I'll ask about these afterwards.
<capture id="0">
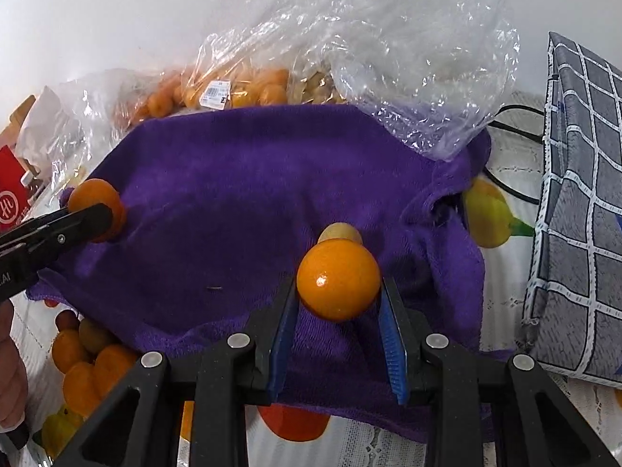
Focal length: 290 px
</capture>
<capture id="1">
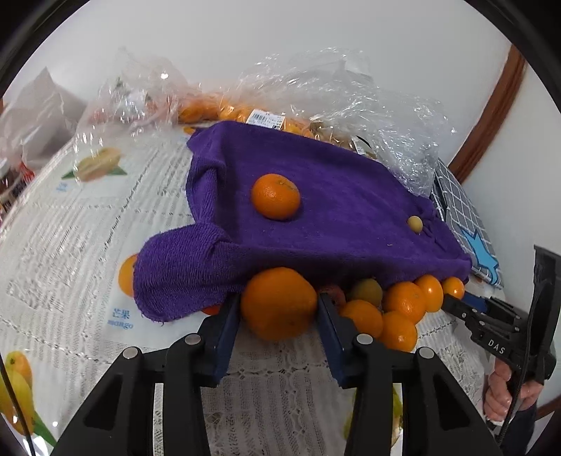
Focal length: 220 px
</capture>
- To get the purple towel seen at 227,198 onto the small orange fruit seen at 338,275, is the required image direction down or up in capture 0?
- down
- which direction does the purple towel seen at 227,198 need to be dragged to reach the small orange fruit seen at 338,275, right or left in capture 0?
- right
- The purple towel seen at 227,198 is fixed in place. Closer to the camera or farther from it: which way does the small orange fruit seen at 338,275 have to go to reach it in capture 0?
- farther
